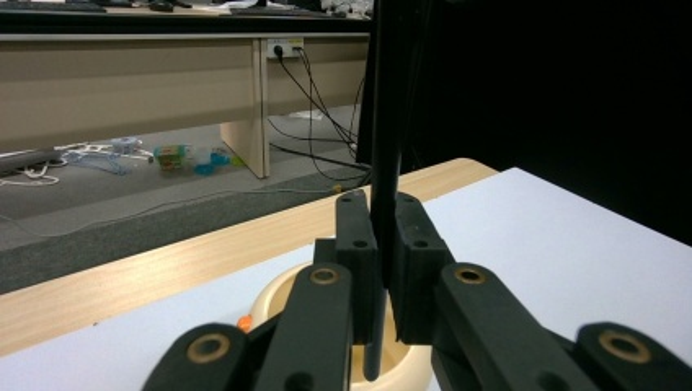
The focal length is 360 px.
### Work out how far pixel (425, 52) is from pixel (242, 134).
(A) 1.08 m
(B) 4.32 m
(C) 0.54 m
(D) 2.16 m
A

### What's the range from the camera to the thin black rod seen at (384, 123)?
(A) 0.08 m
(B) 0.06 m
A

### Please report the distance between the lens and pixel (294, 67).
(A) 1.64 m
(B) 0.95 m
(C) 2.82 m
A

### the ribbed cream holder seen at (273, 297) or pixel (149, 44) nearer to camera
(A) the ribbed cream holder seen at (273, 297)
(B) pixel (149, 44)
A

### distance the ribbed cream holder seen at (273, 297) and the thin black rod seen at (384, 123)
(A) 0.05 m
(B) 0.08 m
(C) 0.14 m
C

